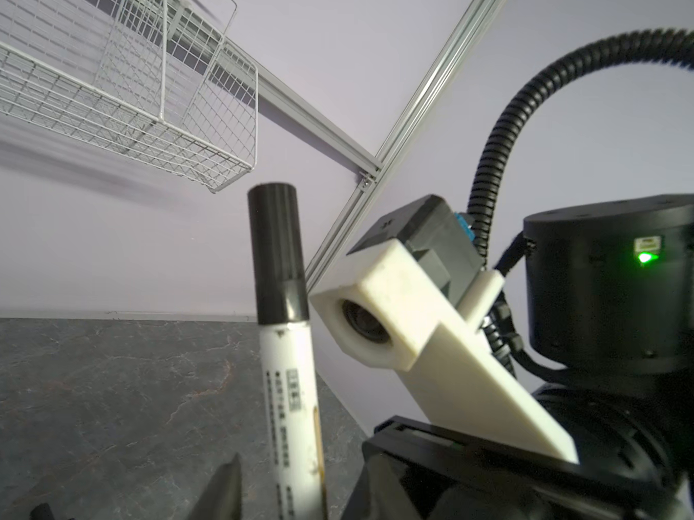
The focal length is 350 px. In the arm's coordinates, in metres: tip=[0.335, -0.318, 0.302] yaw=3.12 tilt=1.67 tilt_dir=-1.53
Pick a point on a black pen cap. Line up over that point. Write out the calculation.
Black pen cap: pixel (41, 515)
Going straight down, the gripper lands: below the picture
Gap right in the picture ~ -0.085 m
Gap up in the picture ~ 0.140 m
Picture right, in the arm's axes = (cos(yaw), sin(yaw)) = (cos(3.12), sin(3.12)) = (-1.000, 0.022)
Picture up, in the arm's axes = (-sin(yaw), cos(yaw)) = (-0.022, -1.000)
Move = gap right * picture right + gap up * picture up = -0.085 * (-1.000, 0.022) + 0.140 * (-0.022, -1.000) = (0.082, -0.142) m
New position = tip + move = (0.335, -0.318) + (0.082, -0.142) = (0.417, -0.460) m
Distance to move = sqrt(0.082**2 + (-0.142)**2) = 0.164 m
Lined up before the move (within 0.02 m)? 0.164 >= 0.02, so no
